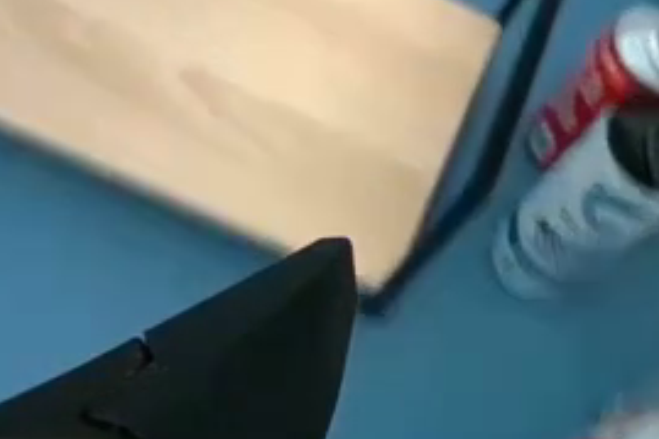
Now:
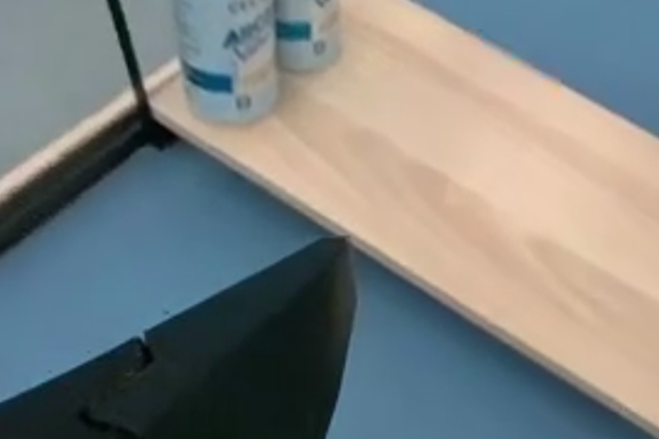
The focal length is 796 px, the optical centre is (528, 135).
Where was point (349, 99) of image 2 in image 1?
out of view
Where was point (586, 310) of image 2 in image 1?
[251, 149]
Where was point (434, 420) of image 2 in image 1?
[77, 293]
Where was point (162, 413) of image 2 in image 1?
on the gripper
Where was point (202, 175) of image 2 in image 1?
out of view
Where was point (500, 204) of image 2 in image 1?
[138, 33]
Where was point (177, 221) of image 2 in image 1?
out of view
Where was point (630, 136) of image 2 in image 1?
out of view
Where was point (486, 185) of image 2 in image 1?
[118, 9]
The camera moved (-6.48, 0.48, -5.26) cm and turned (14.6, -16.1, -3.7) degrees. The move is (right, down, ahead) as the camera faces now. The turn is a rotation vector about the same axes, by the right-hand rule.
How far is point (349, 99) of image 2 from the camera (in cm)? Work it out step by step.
Same point in image 1: out of view, so can't triangulate
Estimated depth ≈ 54.7 cm
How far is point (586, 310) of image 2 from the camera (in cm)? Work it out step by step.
Same point in image 1: (251, 149)
Lens distortion: small
Corrected for the turn = (251, 149) rotated by (-14.6, 16.1, 3.7) degrees = (474, 341)
Shift in x = 474 - 586 = -112 px
Pixels from centre = 474 - 528 = -54 px
Depth = (focal length * move right - pixels from centre * move ahead) / shift = (796 * (-6.48) - (-54) * (-5.26)) / (-112) = (-5158.08 - 284.04) / (-112) = -5442.12 / (-112) = 48.6 cm
